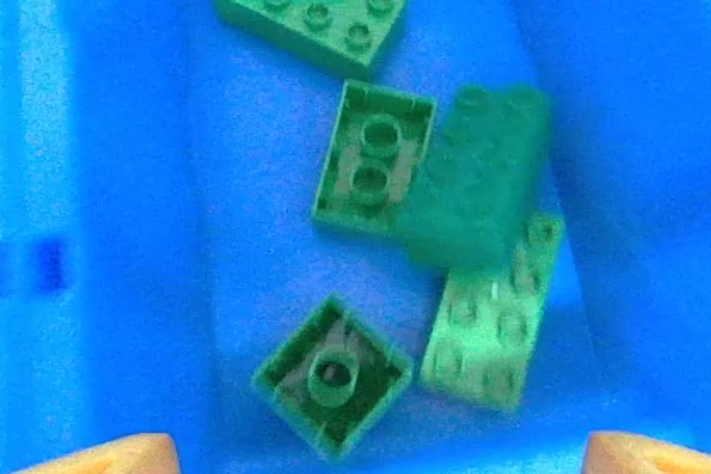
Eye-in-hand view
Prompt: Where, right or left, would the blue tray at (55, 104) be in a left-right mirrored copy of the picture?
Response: right

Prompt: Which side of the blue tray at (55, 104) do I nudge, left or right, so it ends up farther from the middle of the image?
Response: right

